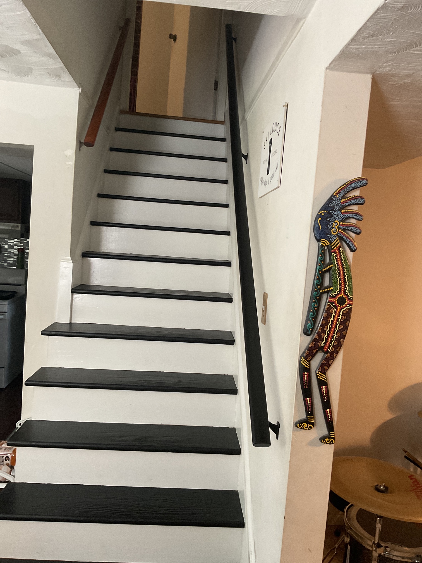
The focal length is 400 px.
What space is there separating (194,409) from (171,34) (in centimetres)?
482

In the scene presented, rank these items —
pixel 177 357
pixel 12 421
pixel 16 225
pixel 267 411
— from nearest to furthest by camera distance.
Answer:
pixel 267 411 < pixel 177 357 < pixel 12 421 < pixel 16 225

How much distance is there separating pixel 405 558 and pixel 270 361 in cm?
119

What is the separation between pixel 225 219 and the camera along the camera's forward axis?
2.79 meters

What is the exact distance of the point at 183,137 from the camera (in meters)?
3.22

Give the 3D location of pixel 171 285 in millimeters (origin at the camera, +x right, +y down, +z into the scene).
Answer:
(-242, 26, 2445)

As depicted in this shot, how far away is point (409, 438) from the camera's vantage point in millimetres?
2559

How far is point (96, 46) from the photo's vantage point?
2.47 m

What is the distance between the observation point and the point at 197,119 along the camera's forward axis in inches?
140

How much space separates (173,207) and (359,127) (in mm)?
1728

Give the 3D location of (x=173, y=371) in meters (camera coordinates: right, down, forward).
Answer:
(-0.20, 0.47, 2.10)

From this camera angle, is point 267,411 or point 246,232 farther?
point 246,232

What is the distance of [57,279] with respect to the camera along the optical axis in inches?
86.6

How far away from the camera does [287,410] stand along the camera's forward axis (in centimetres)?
128

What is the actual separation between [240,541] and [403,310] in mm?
1650

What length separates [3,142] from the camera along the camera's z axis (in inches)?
84.3

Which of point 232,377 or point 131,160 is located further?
point 131,160

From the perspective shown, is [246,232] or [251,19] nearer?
[246,232]

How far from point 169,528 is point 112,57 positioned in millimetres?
2846

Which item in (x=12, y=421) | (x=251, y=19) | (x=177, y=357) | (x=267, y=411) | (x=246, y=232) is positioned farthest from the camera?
(x=12, y=421)

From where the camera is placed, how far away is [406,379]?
254 cm

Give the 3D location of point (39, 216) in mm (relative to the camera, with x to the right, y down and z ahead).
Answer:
(-936, -355, 2178)

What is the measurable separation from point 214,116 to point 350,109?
12.3 feet
